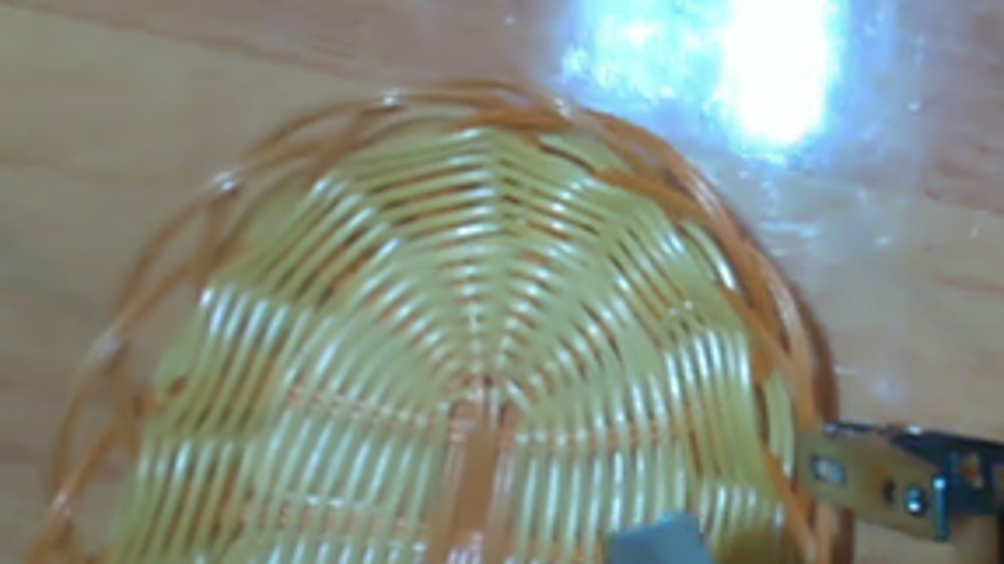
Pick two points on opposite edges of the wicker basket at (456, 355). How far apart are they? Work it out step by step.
True size ≈ 14.4 cm
Edges: (54, 498), (807, 324)
Size in the image = √((807 - 54)² + (498 - 324)²) = 773 px
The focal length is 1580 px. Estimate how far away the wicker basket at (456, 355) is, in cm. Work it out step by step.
Distance = focal length × true size / size in the image = 1580 × 14.4 / 773 = 29.4 cm
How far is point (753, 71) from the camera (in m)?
0.317
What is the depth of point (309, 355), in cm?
31.7
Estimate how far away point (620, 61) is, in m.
0.322
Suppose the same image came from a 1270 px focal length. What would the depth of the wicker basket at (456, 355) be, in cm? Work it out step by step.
Distance = focal length × true size / size in the image = 1270 × 14.4 / 773 = 23.7 cm
